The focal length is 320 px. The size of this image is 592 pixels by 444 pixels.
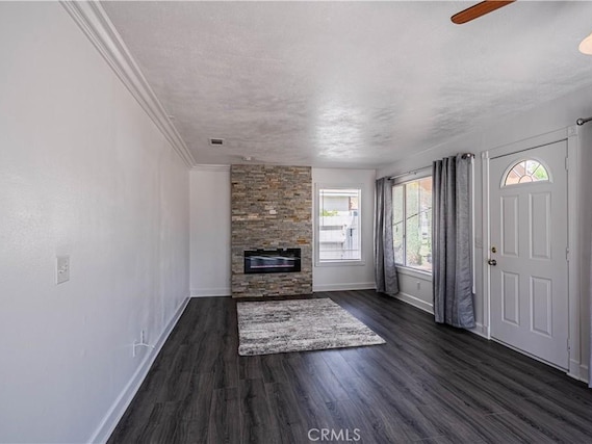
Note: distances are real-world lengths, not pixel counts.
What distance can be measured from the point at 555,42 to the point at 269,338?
145 inches

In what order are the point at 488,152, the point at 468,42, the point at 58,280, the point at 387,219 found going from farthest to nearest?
the point at 387,219
the point at 488,152
the point at 468,42
the point at 58,280

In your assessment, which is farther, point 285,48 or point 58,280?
point 285,48

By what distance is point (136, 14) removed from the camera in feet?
5.80

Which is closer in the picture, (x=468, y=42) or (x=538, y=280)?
(x=468, y=42)

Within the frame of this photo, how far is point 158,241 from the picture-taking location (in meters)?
3.53

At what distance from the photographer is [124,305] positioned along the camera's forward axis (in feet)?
7.94

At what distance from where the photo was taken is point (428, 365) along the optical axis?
3.08m

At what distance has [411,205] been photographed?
5619 millimetres

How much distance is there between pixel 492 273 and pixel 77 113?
4177 mm

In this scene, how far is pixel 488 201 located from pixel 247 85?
3053mm

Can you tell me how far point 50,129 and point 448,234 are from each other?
4214 millimetres

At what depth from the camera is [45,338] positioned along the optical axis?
141 centimetres

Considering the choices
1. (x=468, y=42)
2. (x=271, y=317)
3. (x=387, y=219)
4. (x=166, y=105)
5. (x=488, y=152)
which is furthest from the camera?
(x=387, y=219)

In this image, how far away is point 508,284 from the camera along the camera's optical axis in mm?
3504

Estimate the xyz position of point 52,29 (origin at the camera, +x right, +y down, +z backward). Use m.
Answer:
(-1.09, -0.86, -1.47)

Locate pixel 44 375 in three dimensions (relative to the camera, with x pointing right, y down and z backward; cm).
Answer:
(-107, 66, -140)

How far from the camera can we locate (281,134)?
160 inches

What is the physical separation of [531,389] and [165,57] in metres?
3.81

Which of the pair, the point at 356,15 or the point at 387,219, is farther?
the point at 387,219

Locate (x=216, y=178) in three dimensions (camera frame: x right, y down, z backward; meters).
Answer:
(-1.54, -0.85, -6.31)

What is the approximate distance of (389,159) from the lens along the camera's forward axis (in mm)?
5663

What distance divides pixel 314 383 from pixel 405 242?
3.70m
